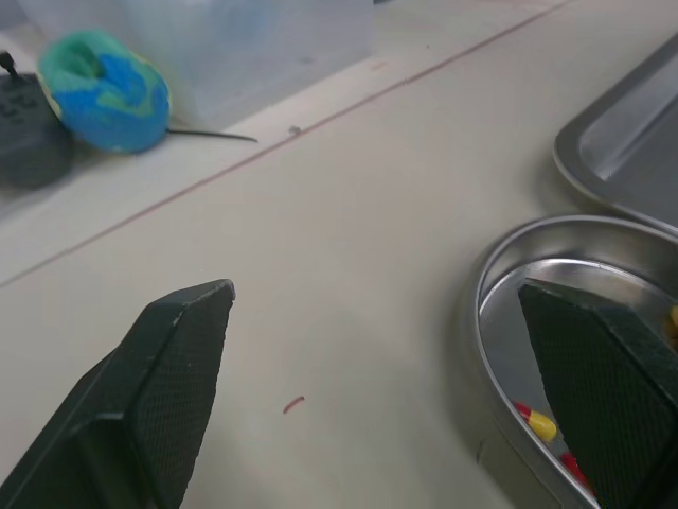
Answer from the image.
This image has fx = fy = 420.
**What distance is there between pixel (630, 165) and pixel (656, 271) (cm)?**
roughly 8.9 centimetres

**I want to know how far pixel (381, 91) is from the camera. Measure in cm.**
roughly 29.8 centimetres

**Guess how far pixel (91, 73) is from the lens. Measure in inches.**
roughly 8.7 inches

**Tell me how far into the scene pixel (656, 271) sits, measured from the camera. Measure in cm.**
roughly 16.8 centimetres

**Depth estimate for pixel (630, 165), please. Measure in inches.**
roughly 9.0 inches

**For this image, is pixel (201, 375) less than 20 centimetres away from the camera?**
yep

